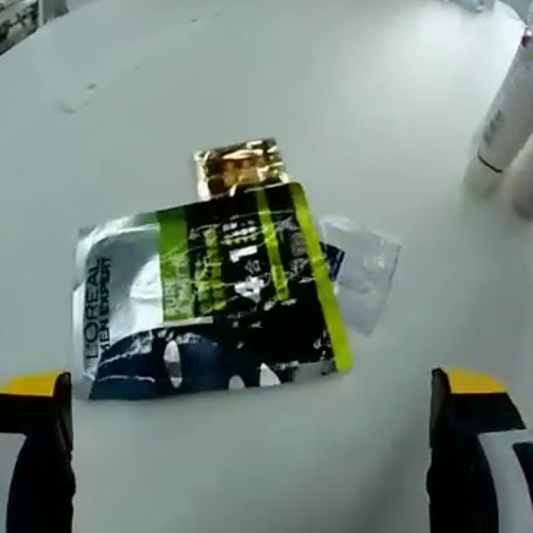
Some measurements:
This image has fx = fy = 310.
[INFO] the gold foil packet longest dimension: 6.3cm.
